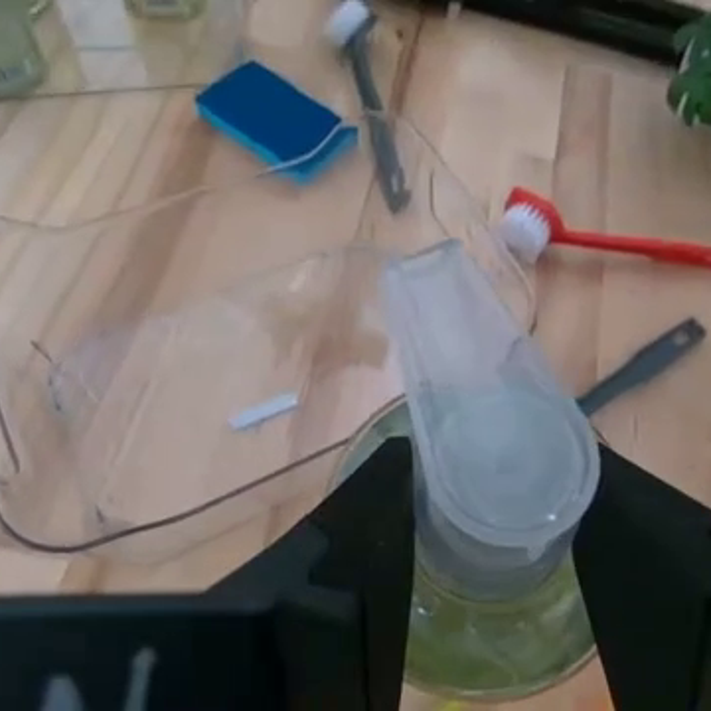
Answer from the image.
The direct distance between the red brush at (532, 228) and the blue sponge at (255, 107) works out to 9 inches.
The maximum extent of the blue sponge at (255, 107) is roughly 4 inches.
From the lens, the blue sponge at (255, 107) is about 19 inches away.
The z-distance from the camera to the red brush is 18 inches.
